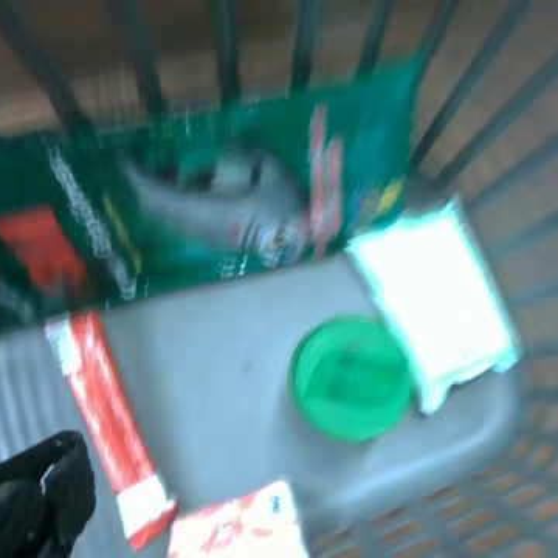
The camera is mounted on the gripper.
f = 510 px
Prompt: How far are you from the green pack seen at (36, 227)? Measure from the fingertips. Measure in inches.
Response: Approximately 9.1 in

